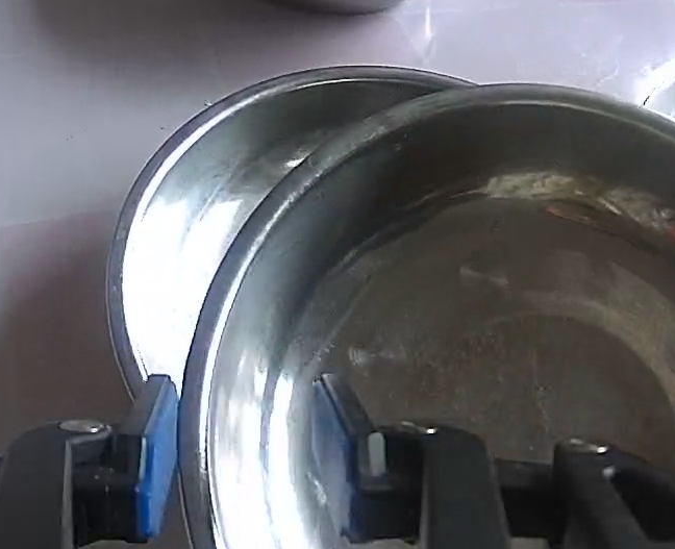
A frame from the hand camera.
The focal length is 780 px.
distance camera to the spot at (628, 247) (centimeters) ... 20.2
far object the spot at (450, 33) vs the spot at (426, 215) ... spot at (450, 33)
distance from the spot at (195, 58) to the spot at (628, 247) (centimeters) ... 21.6
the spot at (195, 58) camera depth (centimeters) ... 33.7
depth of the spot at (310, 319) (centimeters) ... 17.5
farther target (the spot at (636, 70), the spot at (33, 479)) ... spot at (636, 70)
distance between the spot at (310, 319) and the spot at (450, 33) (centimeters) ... 25.2
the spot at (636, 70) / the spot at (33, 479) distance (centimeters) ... 39.1
